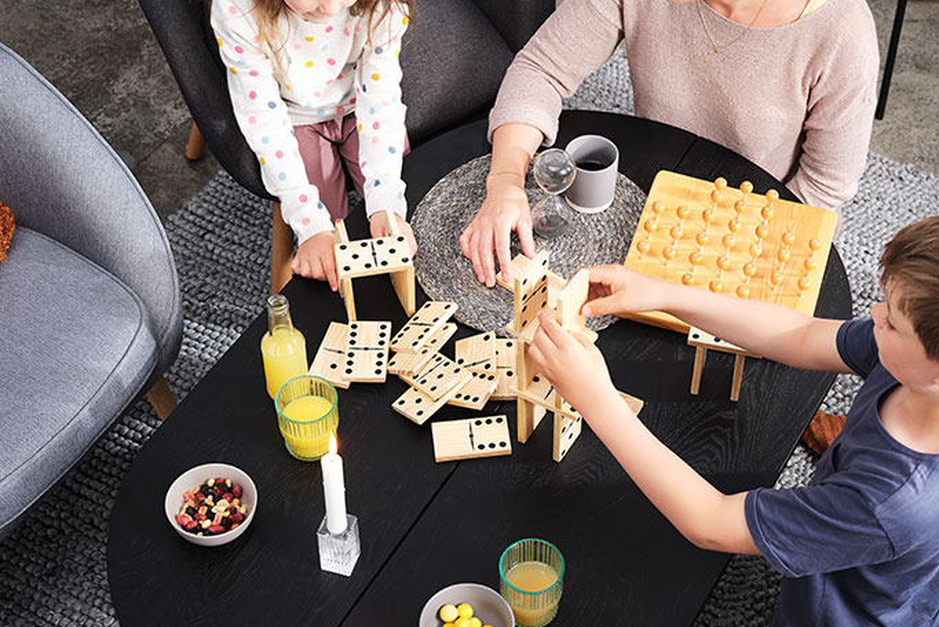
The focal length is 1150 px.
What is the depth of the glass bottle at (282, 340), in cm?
151.6
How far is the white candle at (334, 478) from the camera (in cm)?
127.3
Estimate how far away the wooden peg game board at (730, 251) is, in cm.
169.4
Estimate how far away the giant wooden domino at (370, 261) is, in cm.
156.3
